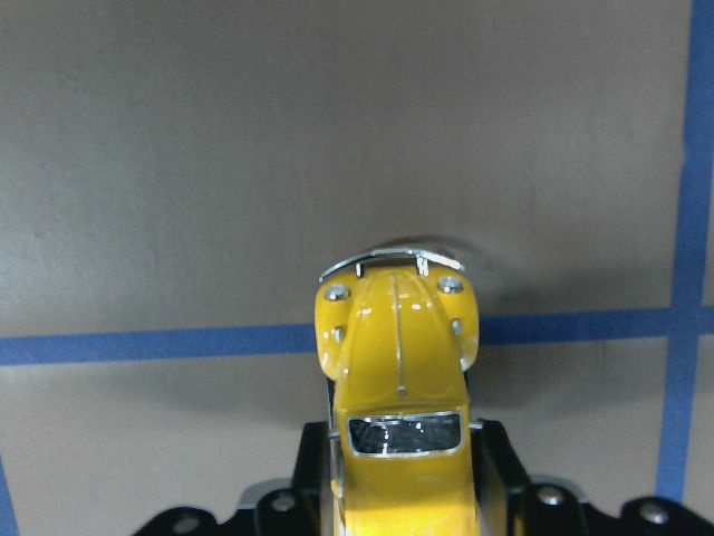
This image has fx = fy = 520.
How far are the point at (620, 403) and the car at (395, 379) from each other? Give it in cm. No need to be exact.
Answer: Somewhere around 9cm.
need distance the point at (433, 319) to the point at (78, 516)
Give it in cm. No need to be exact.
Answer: About 15cm, straight-line.
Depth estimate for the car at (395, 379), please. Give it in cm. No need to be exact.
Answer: Its depth is about 13cm.
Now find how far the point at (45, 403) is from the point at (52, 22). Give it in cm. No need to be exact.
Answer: Roughly 12cm.
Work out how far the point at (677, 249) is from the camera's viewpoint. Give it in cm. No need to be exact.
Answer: Maybe 16cm.
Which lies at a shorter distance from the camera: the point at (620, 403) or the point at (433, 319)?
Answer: The point at (433, 319).
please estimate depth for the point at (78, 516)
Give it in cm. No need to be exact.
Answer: That's 19cm.
